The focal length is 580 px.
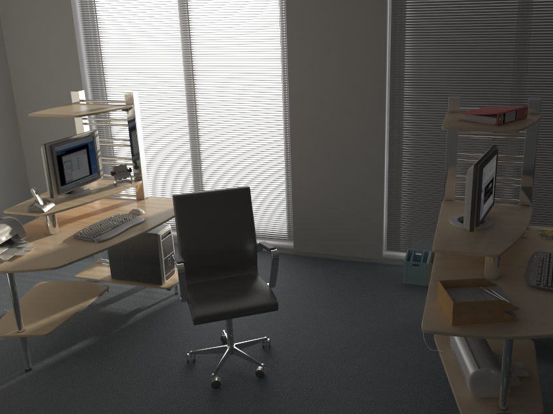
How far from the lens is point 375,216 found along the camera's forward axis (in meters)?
4.92

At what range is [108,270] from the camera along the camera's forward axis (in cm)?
480

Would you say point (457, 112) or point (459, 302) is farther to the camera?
point (457, 112)

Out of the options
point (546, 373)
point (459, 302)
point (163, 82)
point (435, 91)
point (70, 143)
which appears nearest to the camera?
point (459, 302)

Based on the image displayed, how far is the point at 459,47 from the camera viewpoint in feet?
14.2

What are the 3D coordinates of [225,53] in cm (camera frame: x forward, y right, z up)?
(495, -43, 131)

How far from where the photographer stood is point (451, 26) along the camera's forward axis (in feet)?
14.1

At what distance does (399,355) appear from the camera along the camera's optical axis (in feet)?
12.2

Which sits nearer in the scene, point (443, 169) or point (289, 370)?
point (289, 370)

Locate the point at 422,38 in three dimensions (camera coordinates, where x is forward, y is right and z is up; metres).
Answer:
(4.40, 1.12, 1.29)

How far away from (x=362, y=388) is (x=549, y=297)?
1.19 m

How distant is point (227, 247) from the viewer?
3673 mm

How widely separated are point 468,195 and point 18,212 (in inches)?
112

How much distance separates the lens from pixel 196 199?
11.9 feet

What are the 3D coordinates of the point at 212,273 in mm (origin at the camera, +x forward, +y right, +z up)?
(3723, -402, -419)

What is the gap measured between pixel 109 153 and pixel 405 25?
3016 millimetres

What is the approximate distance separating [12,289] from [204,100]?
2341 mm

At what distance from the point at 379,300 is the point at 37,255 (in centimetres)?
240

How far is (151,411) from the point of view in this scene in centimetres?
332

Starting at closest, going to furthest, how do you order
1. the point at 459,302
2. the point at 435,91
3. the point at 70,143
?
the point at 459,302 → the point at 70,143 → the point at 435,91

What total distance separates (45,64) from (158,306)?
8.69 feet

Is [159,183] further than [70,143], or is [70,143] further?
[159,183]

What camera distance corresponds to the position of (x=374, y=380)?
3489 millimetres
